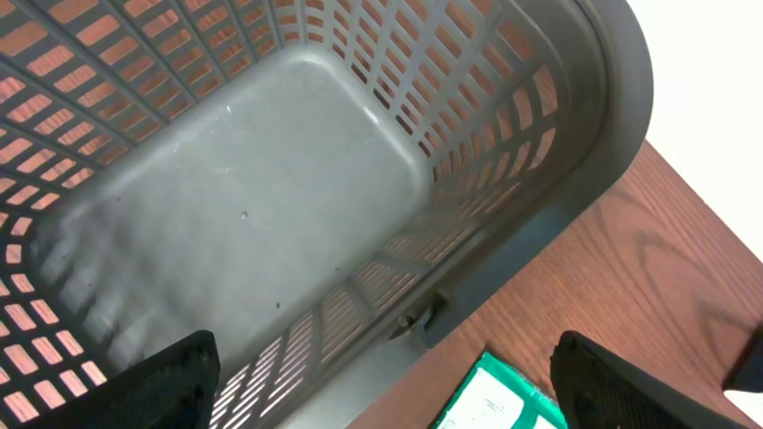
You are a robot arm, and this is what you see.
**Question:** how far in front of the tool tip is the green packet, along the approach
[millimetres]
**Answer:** Around 209 millimeters.

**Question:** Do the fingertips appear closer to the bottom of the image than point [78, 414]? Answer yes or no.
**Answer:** No.

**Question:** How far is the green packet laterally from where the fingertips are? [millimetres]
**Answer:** Right 119 millimeters.

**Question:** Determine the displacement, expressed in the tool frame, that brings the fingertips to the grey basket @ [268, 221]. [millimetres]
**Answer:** Left 121 millimeters / down 112 millimeters / forward 291 millimeters.

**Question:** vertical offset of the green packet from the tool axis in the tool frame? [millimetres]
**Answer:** Down 284 millimeters.

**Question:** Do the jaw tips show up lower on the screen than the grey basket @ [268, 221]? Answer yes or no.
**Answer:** Yes.

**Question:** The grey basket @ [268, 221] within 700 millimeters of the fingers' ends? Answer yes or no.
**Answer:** Yes.

